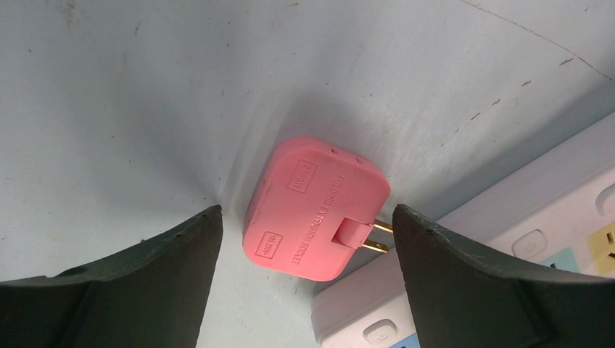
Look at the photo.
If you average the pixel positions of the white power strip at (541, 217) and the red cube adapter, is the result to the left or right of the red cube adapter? Right
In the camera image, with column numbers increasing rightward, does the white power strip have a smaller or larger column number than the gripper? Larger
